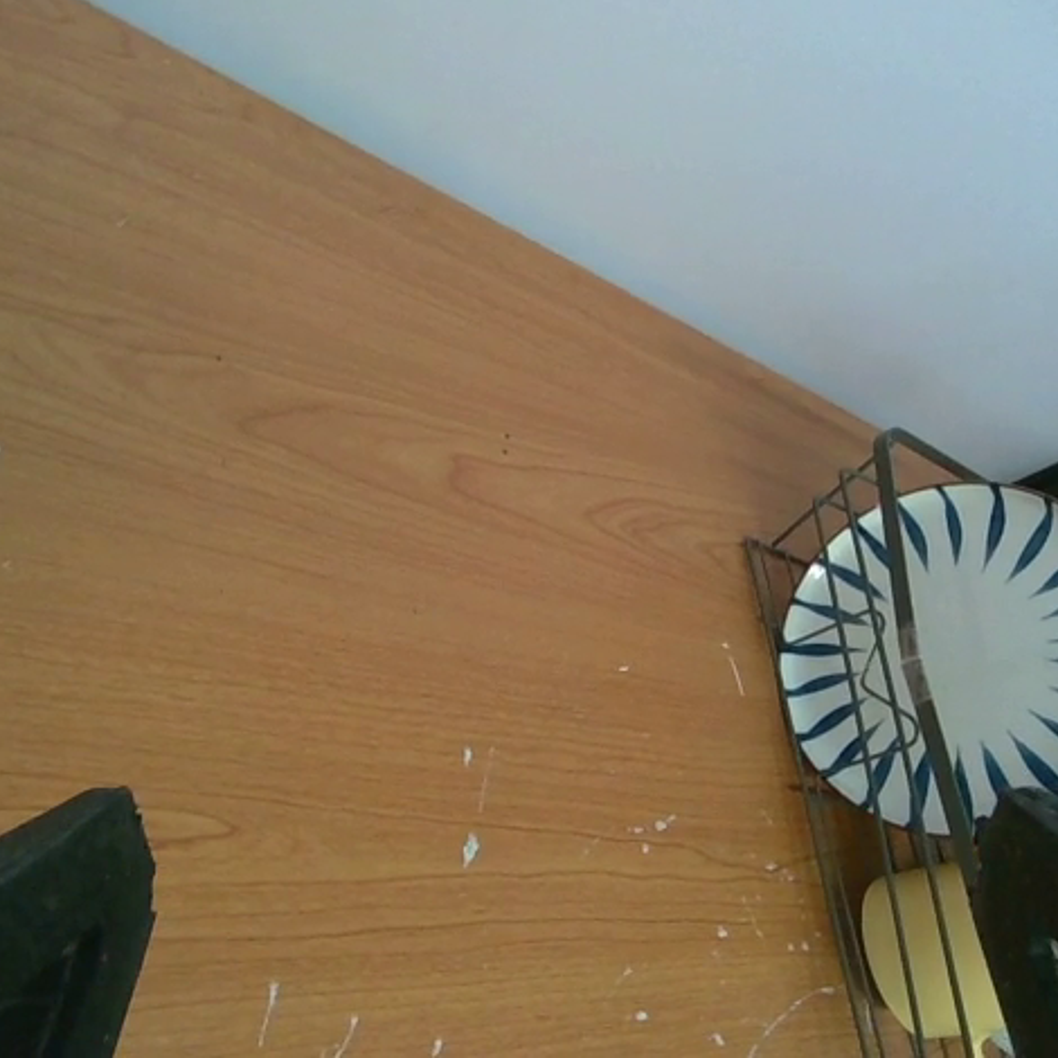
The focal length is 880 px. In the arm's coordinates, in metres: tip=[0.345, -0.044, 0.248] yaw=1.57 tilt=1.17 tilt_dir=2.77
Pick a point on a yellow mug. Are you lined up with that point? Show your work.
Yellow mug: pixel (910, 888)
Where the gripper would land if it went straight down: (31, 1011)
Offset right in the picture ≈ 0.399 m
Offset up in the picture ≈ 0.077 m
Picture right, in the arm's axes = (cos(yaw), sin(yaw)) = (cos(1.57), sin(1.57)) = (0.001, 1.000)
Picture up, in the arm's axes = (-sin(yaw), cos(yaw)) = (-1.000, 0.001)
Move = offset right × picture right + offset up × picture up = 0.399 × (0.001, 1.000) + 0.077 × (-1.000, 0.001) = (-0.077, 0.399) m
New position = tip + move = (0.345, -0.044) + (-0.077, 0.399) = (0.268, 0.355) m
Length of the move = √((-0.077)² + 0.399²) = 0.406 m
Lined up (within 0.02 m)? 0.406 ≥ 0.02, so no
